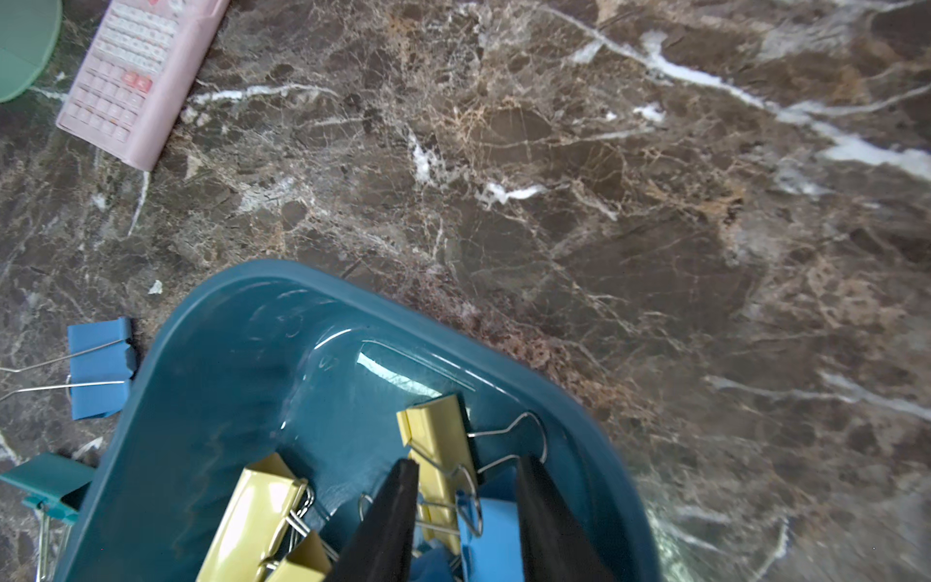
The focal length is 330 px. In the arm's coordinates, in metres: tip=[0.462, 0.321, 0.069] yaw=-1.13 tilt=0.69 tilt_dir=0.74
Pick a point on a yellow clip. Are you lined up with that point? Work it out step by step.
Yellow clip: pixel (269, 490)
Where the gripper would land if lowered vertically: (489, 438)
Gap right in the picture ≈ -0.097 m
Gap up in the picture ≈ -0.023 m
Picture right, in the arm's axes = (cos(yaw), sin(yaw)) = (cos(-1.13), sin(-1.13)) = (0.427, -0.904)
Picture up, in the arm's axes = (-sin(yaw), cos(yaw)) = (0.904, 0.427)
Move = gap right × picture right + gap up × picture up = -0.097 × (0.427, -0.904) + (-0.023) × (0.904, 0.427) = (-0.062, 0.078) m
New position = tip + move = (0.462, 0.321) + (-0.062, 0.078) = (0.400, 0.399) m
Distance to move = √((-0.062)² + 0.078²) = 0.100 m
Lined up (within 0.02 m)? 0.100 ≥ 0.02, so no
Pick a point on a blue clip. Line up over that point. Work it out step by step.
Blue clip: pixel (108, 364)
Where the gripper would land if lowered vertically: (489, 438)
Gap right in the picture ≈ -0.220 m
Gap up in the picture ≈ 0.026 m
Picture right, in the arm's axes = (cos(yaw), sin(yaw)) = (cos(-1.13), sin(-1.13)) = (0.427, -0.904)
Picture up, in the arm's axes = (-sin(yaw), cos(yaw)) = (0.904, 0.427)
Move = gap right × picture right + gap up × picture up = -0.220 × (0.427, -0.904) + 0.026 × (0.904, 0.427) = (-0.070, 0.210) m
New position = tip + move = (0.462, 0.321) + (-0.070, 0.210) = (0.392, 0.531) m
Distance to move = √((-0.070)² + 0.210²) = 0.221 m
Lined up before moving (within 0.02 m)? 0.221 ≥ 0.02, so no
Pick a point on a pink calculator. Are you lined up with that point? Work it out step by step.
Pink calculator: pixel (153, 37)
Where the gripper would land if lowered vertically: (489, 438)
Gap right in the picture ≈ -0.208 m
Gap up in the picture ≈ 0.215 m
Picture right, in the arm's axes = (cos(yaw), sin(yaw)) = (cos(-1.13), sin(-1.13)) = (0.427, -0.904)
Picture up, in the arm's axes = (-sin(yaw), cos(yaw)) = (0.904, 0.427)
Move = gap right × picture right + gap up × picture up = -0.208 × (0.427, -0.904) + 0.215 × (0.904, 0.427) = (0.106, 0.280) m
New position = tip + move = (0.462, 0.321) + (0.106, 0.280) = (0.568, 0.601) m
Distance to move = √(0.106² + 0.280²) = 0.299 m
Lined up (within 0.02 m)? 0.299 ≥ 0.02, so no
